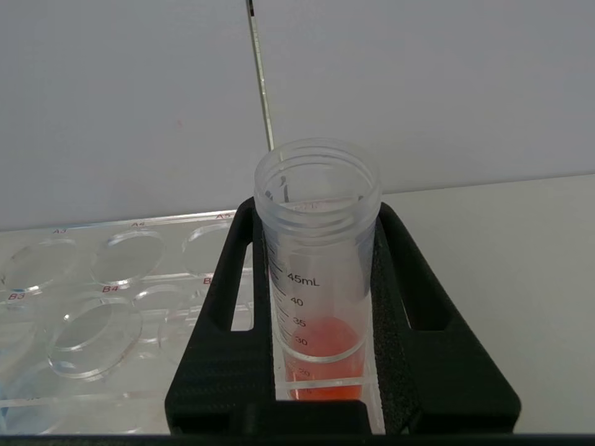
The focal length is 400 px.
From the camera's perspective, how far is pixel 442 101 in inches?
10.13

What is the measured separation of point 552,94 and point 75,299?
329 mm

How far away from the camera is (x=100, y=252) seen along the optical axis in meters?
0.28

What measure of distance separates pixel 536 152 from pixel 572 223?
0.177 feet

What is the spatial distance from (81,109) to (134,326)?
0.468ft

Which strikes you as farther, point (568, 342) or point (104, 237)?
point (104, 237)

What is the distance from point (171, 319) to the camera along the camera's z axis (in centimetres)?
22.3

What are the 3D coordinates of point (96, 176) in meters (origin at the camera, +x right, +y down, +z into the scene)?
(-0.146, -0.034, 0.283)

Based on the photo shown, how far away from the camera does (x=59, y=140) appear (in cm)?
26.4

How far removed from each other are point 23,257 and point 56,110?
0.12 metres

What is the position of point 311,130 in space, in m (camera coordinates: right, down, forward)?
(0.009, -0.061, 0.264)

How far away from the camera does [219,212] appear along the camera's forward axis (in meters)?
0.30

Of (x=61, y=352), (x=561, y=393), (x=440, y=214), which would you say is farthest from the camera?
(x=440, y=214)

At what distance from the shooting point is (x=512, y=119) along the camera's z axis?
10.52 inches

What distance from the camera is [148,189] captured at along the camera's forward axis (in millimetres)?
292

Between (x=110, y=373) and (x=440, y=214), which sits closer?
(x=110, y=373)

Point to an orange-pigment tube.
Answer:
(320, 272)

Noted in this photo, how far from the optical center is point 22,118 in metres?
0.25
